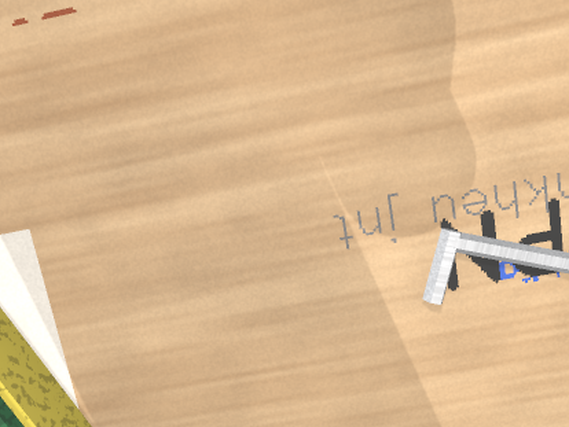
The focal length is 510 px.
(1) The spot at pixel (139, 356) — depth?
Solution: 13cm
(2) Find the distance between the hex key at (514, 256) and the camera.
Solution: 12cm
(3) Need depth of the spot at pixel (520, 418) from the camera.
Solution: 14cm
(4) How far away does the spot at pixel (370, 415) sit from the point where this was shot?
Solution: 13cm
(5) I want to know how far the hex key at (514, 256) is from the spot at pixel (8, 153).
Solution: 12cm
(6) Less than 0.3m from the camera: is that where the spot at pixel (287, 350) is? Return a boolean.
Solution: true
